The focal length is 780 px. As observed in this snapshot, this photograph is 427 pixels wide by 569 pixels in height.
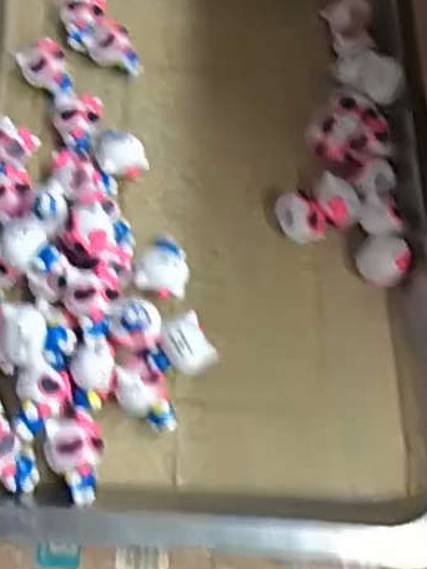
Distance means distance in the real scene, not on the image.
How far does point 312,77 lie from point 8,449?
26.8cm

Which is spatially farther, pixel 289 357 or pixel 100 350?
pixel 289 357

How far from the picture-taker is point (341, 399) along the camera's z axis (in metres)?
0.398

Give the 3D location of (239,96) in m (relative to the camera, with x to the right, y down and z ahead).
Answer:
(0.015, -0.110, 0.450)

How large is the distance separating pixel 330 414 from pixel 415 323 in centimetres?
6.8

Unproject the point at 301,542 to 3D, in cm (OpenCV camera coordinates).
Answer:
(3.6, 10.7, 35.6)

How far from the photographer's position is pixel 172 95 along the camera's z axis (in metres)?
0.444

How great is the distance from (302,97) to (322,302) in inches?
4.76

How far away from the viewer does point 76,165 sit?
0.394m

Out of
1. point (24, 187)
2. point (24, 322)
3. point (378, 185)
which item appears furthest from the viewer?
point (378, 185)

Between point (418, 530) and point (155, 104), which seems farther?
point (155, 104)

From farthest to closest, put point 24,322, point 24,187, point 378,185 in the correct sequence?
point 378,185 > point 24,187 > point 24,322

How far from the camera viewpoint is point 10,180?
0.383 m

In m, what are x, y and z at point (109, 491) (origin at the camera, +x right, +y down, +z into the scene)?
(-0.048, 0.091, 0.363)

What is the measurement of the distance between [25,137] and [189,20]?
0.143m

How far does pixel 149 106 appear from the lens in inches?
17.31

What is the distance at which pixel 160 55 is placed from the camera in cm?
45.0

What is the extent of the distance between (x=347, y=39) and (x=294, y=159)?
0.272 ft

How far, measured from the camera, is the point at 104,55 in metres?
0.425

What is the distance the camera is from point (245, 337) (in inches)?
15.83

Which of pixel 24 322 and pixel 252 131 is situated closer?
pixel 24 322

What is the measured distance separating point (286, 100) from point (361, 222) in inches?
3.41

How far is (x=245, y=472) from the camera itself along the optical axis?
37.9 cm
